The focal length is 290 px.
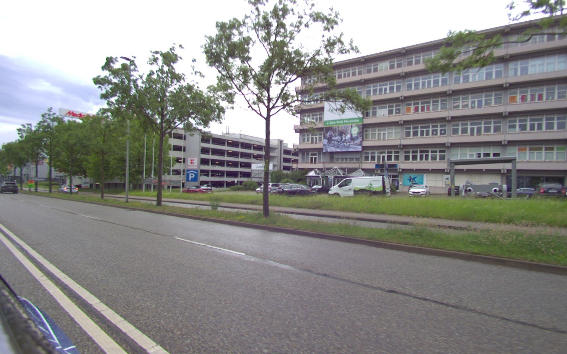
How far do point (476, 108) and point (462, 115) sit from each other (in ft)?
6.68

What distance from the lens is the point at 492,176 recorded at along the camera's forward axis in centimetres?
4625

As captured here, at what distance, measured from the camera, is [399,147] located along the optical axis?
174ft

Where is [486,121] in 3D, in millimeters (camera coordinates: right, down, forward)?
(33069, -8369, 46950)

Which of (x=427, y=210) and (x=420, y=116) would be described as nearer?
(x=427, y=210)

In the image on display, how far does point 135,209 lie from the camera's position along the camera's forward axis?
710 inches

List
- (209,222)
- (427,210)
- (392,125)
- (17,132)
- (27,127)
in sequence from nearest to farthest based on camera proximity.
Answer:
(209,222) < (427,210) < (17,132) < (27,127) < (392,125)

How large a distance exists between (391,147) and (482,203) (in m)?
41.0

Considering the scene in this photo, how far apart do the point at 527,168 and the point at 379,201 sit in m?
37.5

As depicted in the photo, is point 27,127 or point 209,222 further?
point 27,127

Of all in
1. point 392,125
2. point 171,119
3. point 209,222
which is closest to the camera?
point 209,222

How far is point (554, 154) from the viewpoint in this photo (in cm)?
4234

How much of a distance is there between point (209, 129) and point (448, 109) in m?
44.6

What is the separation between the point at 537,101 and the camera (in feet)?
142

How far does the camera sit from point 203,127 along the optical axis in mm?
22205

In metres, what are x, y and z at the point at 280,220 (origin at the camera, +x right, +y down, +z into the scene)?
(0.06, 1.65, 11.17)

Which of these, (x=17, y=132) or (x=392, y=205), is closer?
(x=392, y=205)

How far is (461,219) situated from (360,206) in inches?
217

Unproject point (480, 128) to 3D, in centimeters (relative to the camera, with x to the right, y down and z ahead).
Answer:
(3721, -855, 5441)

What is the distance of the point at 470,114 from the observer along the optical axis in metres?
47.2

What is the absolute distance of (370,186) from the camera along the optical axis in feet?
74.5

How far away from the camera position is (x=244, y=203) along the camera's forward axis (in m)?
23.6

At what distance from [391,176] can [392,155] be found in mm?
7819
